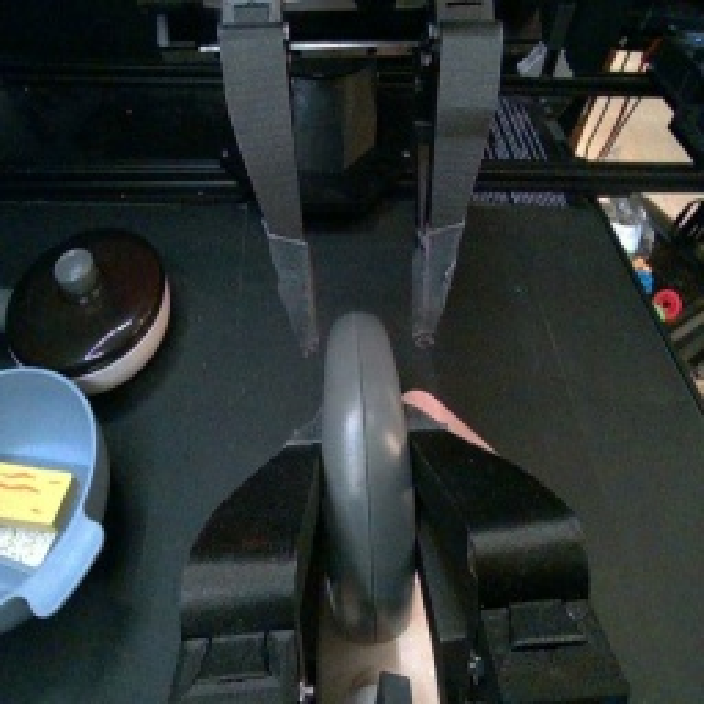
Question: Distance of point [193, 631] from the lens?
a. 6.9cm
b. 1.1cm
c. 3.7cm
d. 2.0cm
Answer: a

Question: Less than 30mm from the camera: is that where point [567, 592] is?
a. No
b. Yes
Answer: a

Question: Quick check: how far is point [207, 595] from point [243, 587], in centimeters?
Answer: 0.6cm

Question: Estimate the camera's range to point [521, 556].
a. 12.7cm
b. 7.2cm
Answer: b

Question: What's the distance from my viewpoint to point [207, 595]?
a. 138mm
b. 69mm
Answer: b

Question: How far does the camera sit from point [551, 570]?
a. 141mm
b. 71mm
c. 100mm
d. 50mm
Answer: b

